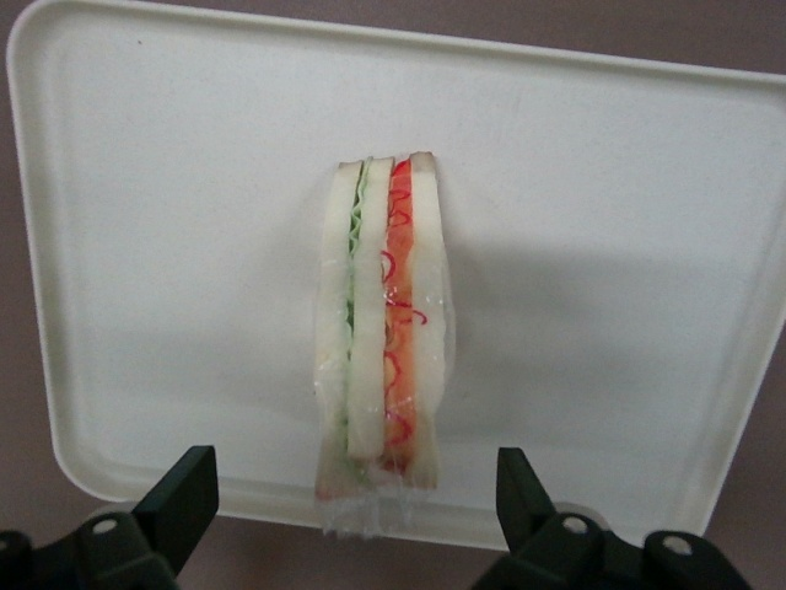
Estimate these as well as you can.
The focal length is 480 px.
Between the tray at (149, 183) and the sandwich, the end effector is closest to the sandwich.
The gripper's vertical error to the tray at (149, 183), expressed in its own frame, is 98 mm up.
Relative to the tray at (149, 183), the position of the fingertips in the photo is lower.
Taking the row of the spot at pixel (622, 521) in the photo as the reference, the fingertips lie above it.
